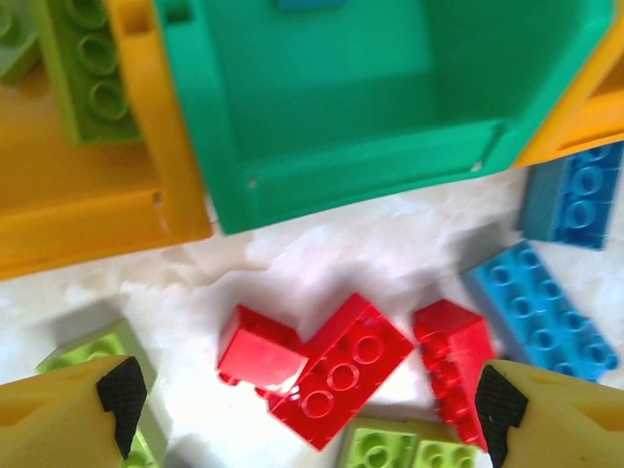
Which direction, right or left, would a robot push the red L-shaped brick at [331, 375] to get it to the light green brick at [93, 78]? Left.
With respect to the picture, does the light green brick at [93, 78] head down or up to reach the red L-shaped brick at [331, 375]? Down.
